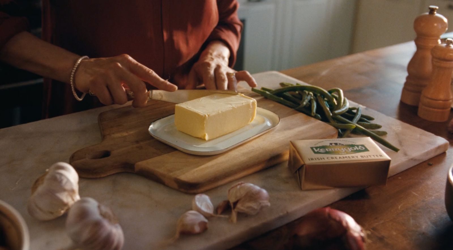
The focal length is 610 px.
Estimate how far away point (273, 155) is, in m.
0.774
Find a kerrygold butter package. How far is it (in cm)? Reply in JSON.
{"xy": [338, 162], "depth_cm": 70.7}
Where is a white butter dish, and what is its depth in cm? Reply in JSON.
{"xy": [215, 144], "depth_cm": 80.2}
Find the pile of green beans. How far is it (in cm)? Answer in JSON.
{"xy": [328, 109], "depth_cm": 89.6}
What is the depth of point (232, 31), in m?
1.117
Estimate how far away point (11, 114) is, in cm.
119.9
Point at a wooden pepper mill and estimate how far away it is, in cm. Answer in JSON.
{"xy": [422, 54], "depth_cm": 96.1}
